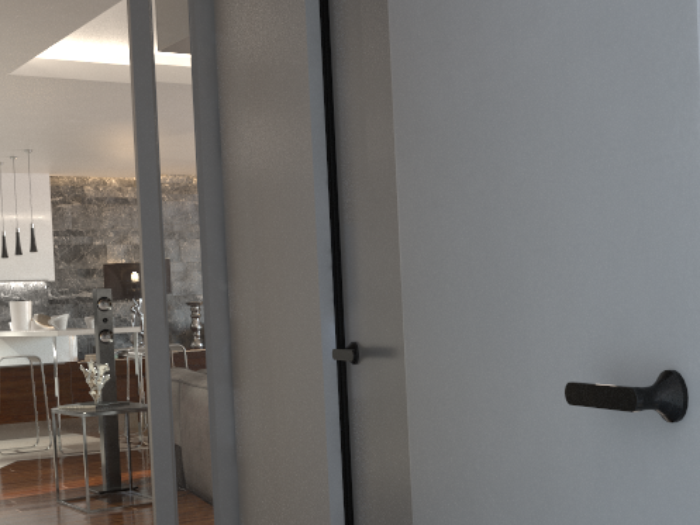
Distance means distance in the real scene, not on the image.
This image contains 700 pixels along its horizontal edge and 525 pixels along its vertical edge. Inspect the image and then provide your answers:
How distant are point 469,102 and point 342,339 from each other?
1.49 m

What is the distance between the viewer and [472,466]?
1.91 meters

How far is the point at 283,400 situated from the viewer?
3.69 m

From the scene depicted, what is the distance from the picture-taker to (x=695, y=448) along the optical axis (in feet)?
4.34

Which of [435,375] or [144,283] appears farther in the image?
[144,283]

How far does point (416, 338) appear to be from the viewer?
2.12m

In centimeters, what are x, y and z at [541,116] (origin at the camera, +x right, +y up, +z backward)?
(26, 20, -165)

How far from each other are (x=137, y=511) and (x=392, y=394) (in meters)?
4.50

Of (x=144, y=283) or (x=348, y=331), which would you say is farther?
(x=144, y=283)

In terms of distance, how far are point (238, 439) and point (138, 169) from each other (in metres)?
0.95

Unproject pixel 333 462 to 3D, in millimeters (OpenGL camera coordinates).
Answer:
(-43, -526, -3290)

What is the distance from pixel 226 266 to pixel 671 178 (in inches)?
122

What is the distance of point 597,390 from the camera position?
141 cm

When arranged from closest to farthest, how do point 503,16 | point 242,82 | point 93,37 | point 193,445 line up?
point 503,16
point 242,82
point 193,445
point 93,37

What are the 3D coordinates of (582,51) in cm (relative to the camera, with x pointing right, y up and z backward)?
(29, 27, -154)

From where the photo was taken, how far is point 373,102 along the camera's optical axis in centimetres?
301

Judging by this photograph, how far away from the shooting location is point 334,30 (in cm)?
328

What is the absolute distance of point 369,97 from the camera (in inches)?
119

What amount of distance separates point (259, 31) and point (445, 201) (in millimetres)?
1943

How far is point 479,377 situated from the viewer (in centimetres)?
187

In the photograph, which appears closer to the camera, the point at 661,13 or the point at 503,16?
the point at 661,13

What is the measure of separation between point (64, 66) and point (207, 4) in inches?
140

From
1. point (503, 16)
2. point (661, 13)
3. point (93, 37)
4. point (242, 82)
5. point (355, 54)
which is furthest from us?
point (93, 37)
